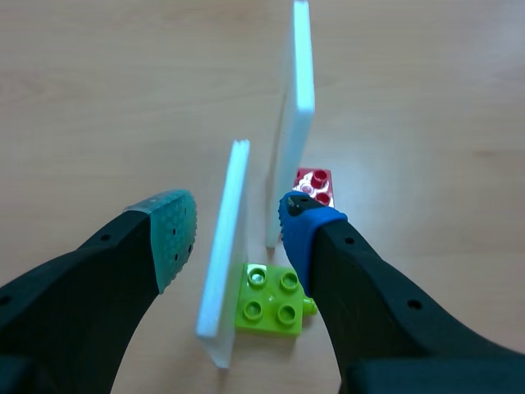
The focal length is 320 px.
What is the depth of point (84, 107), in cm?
25.3
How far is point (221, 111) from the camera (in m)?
0.257
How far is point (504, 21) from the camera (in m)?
0.331
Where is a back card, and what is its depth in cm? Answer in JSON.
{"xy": [295, 98], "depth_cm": 9.9}
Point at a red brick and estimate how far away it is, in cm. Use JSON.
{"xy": [313, 185], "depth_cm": 19.3}
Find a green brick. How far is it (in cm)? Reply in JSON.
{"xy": [275, 301], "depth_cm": 15.8}
